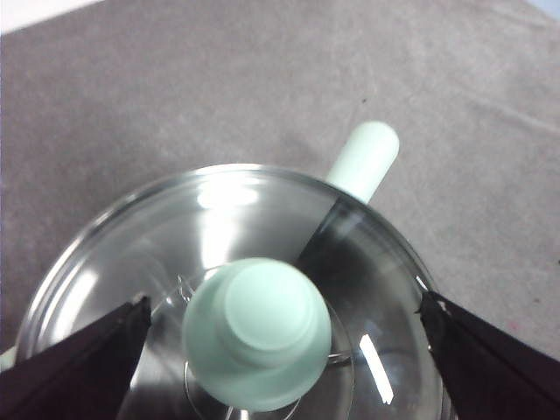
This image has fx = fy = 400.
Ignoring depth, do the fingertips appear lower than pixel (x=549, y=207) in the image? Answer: Yes.
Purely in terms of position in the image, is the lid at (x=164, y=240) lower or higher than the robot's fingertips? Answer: The lid at (x=164, y=240) is higher in the image.
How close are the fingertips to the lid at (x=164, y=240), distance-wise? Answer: The fingertips are 7.8 centimetres from the lid at (x=164, y=240).
